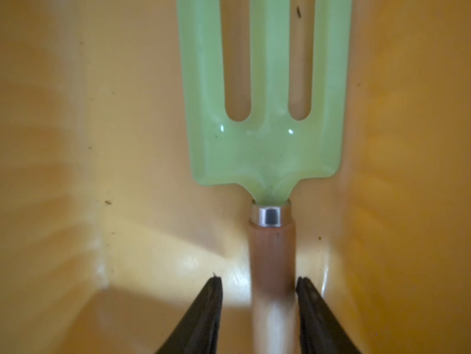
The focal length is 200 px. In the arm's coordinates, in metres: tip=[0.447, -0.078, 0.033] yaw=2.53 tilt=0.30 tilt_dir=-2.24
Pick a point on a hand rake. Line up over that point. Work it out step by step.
Hand rake: pixel (266, 152)
Spot straight below the gripper: (260, 288)
Gap right in the picture: about 0.003 m
Gap up in the picture: about 0.061 m
Picture right, in the arm's axes = (cos(yaw), sin(yaw)) = (cos(2.53), sin(2.53)) = (-0.819, 0.574)
Picture up, in the arm's axes = (-sin(yaw), cos(yaw)) = (-0.574, -0.819)
Move = gap right * picture right + gap up * picture up = 0.003 * (-0.819, 0.574) + 0.061 * (-0.574, -0.819) = (-0.037, -0.048) m
Target = tip + move = (0.447, -0.078) + (-0.037, -0.048) = (0.410, -0.126) m
Distance to move = sqrt((-0.037)^2 + (-0.048)^2) = 0.061 m
Lined up already (within 0.02 m)? 0.061 >= 0.02, so no
